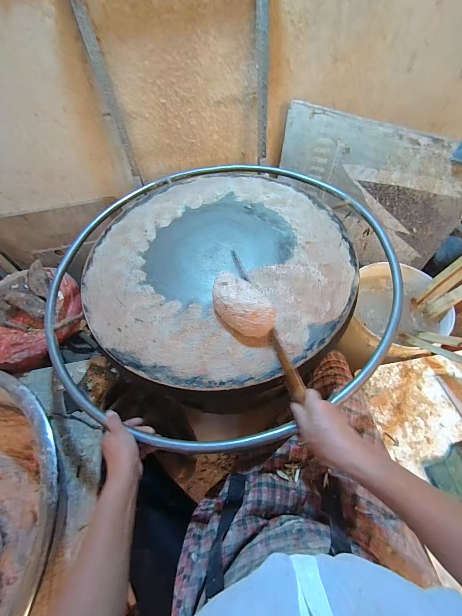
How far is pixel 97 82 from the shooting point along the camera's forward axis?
0.722 metres

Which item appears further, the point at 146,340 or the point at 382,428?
the point at 382,428

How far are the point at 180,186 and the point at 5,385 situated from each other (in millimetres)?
657

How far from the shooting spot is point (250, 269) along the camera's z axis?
0.605m

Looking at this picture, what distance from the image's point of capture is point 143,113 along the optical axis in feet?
2.671

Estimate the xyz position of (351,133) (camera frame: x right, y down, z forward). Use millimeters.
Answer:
(366, -528, 806)

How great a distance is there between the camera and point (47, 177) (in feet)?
3.022

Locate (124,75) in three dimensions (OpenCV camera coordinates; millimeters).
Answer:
(-292, -638, 728)

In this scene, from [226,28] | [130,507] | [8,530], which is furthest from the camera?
[226,28]

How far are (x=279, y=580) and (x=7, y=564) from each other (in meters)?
0.598

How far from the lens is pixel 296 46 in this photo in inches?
29.73

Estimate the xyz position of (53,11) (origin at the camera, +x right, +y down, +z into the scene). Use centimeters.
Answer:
(-42.3, -70.5, 63.0)

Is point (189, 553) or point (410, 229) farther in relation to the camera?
point (410, 229)

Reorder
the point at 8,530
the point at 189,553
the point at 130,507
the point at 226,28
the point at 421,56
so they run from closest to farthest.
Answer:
the point at 130,507 → the point at 189,553 → the point at 8,530 → the point at 226,28 → the point at 421,56

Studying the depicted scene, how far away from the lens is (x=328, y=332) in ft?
1.692

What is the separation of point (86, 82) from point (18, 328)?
2.324 ft

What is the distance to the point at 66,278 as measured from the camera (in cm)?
81.0

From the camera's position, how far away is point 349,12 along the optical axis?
71.9 centimetres

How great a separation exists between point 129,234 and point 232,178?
0.346 metres

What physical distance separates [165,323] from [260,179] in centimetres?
52.3

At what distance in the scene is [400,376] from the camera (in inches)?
25.65

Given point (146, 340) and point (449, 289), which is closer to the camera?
point (146, 340)

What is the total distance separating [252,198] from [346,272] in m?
0.337
